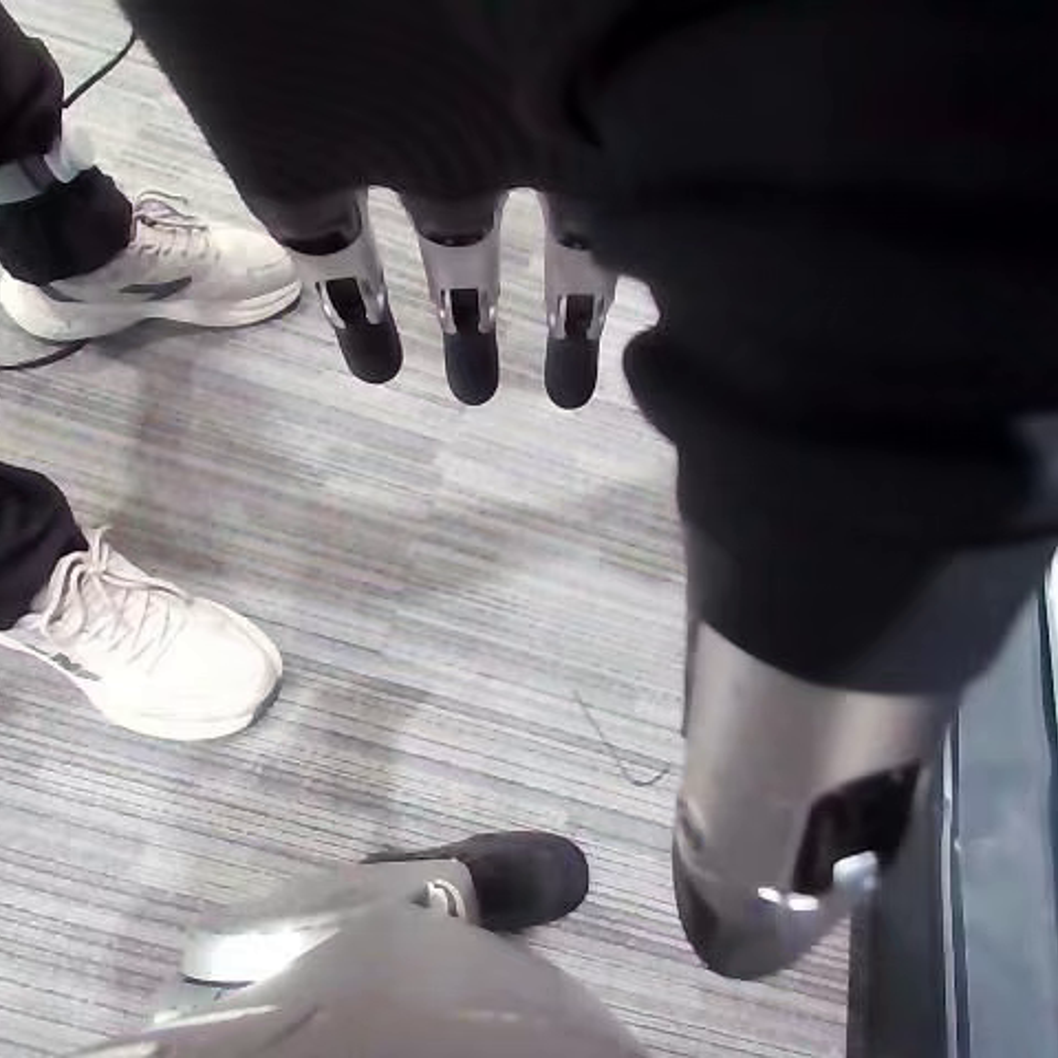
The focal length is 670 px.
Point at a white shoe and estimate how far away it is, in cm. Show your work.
Location: (168, 662)
Edge pixels: (97, 704), (171, 584)
Size in pixels = sqrt((171 - 97)^2 + (704 - 584)^2) = 141 px
Actual size ≈ 10.0 cm
Distance from the camera = focal length * actual size / size in pixels = 670 * 10.0 / 141 = 47.5 cm
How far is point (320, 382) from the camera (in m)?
0.681
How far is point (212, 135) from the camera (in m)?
0.083
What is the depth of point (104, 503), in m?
0.583
